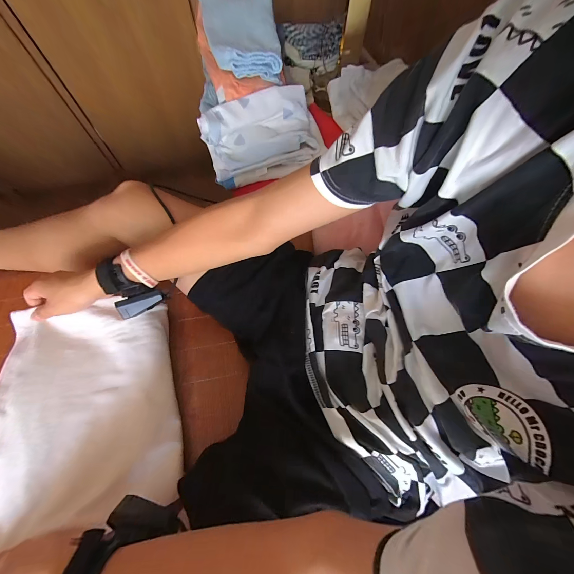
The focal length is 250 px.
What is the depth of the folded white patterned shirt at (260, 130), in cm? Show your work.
Edges: (209, 154), (313, 118)
Actual span ~ 22.5 cm
Span in pixels = sqrt((313 - 209)**2 + (154 - 118)**2) = 110 px
Distance = focal length * actual span / span in pixels = 250 * 22.5 / 110 = 51.1 cm
